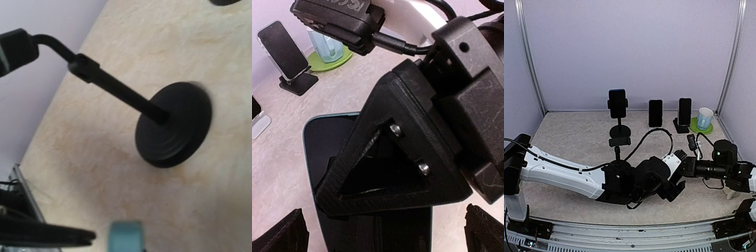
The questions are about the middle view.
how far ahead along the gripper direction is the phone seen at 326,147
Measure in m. approximately 0.023 m
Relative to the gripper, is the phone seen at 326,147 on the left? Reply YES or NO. YES
